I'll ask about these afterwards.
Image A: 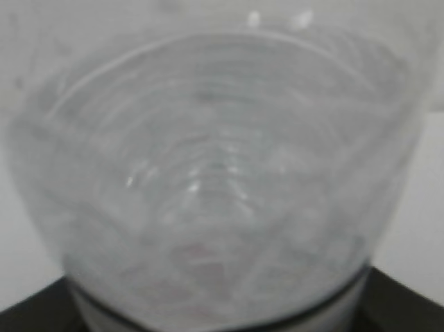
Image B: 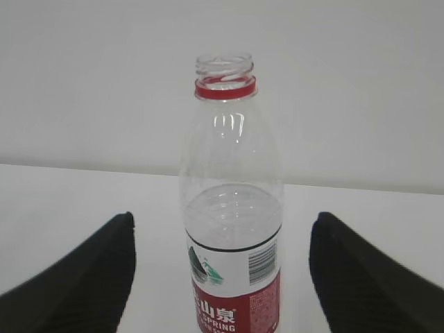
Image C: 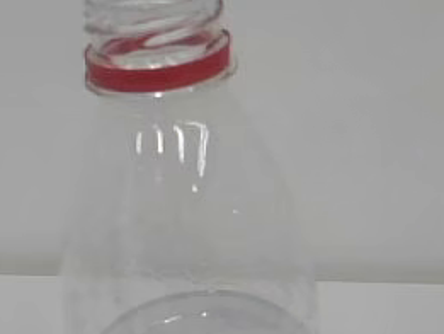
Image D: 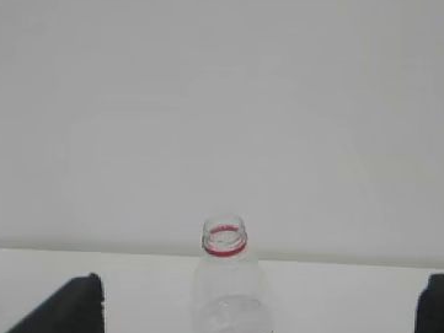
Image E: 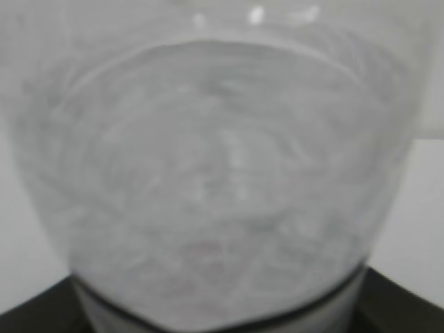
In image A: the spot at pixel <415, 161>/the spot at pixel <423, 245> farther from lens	The spot at pixel <415, 161>
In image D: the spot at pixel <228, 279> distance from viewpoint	42.2 centimeters
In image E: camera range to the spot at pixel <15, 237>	27.4 centimeters
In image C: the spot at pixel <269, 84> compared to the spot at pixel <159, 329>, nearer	The spot at pixel <159, 329>
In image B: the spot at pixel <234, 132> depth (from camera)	17.2 centimeters
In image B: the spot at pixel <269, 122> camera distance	43.3 centimeters
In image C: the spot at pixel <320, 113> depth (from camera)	42.9 centimeters
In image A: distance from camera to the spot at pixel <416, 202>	21.9 centimeters
